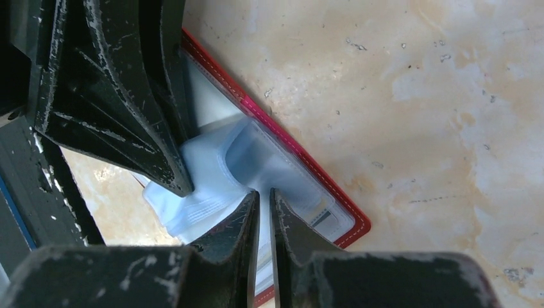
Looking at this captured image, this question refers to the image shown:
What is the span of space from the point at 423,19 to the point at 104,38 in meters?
0.133

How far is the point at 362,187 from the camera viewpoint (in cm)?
15.2

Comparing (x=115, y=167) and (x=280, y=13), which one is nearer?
(x=280, y=13)

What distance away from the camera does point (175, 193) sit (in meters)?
0.156

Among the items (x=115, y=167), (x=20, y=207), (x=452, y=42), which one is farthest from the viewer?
(x=20, y=207)

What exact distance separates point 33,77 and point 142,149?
0.172 ft

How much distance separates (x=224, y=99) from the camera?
16.1cm

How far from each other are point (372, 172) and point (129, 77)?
0.125 m

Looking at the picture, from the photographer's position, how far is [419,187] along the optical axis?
143 mm

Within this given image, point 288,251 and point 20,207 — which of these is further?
point 20,207

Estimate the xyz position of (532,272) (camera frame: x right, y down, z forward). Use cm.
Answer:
(12.9, 5.8, 13.6)

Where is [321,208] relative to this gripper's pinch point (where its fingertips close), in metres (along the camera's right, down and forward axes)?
(0.032, 0.009, 0.008)

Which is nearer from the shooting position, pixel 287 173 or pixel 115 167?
pixel 287 173

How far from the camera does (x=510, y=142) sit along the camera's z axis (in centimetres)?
12.7

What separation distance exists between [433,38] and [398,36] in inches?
0.60

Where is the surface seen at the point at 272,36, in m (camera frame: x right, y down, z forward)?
(0.000, -0.064, 0.148)

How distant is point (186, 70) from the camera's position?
16.4 cm

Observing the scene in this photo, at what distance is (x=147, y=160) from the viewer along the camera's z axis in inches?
5.75

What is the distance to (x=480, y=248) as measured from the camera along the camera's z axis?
5.55 inches

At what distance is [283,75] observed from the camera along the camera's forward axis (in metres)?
0.151

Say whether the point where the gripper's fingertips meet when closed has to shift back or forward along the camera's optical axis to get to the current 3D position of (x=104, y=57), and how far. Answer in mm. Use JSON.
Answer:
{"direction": "back", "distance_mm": 49}

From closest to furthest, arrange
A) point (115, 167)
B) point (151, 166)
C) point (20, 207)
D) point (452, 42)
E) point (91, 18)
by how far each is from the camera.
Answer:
point (91, 18) → point (452, 42) → point (151, 166) → point (115, 167) → point (20, 207)

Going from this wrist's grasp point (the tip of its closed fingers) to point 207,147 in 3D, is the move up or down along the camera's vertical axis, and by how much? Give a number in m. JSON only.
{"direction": "up", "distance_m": 0.025}

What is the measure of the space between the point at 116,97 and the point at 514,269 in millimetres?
210

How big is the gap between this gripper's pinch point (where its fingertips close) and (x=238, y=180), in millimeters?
17

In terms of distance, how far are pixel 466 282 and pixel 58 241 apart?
0.995 feet

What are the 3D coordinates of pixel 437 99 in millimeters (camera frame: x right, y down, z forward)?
(79, -27, 132)
